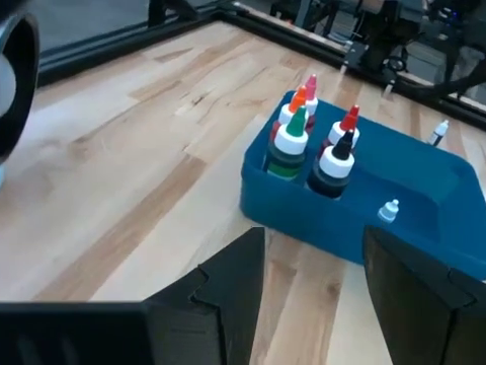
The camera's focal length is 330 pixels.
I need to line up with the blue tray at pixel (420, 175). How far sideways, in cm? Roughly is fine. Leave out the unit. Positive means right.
17
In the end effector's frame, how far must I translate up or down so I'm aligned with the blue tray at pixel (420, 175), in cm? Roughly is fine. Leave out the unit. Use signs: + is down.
8
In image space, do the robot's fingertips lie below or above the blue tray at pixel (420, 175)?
below
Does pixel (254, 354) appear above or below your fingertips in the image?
below
